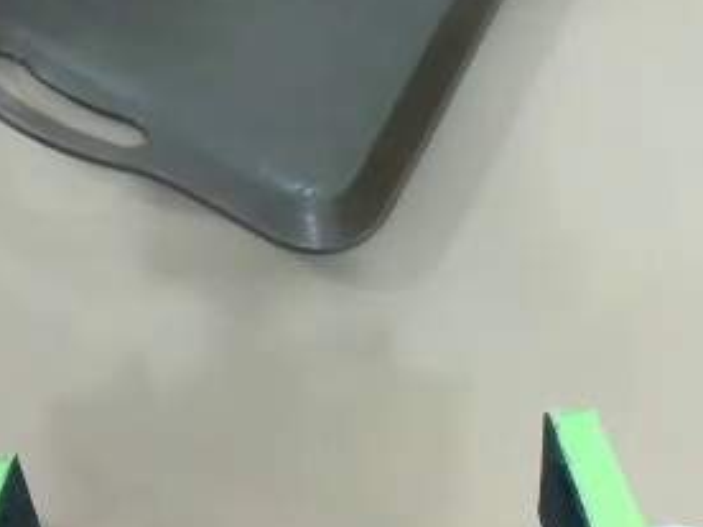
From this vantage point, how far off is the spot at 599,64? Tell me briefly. Estimated at 401mm.
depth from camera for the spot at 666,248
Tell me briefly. About 398mm.
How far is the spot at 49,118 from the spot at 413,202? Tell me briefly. I'd say 155mm.
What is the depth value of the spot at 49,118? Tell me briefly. It's about 348mm away.
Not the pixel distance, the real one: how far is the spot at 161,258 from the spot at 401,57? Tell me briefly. Best guess: 133mm.
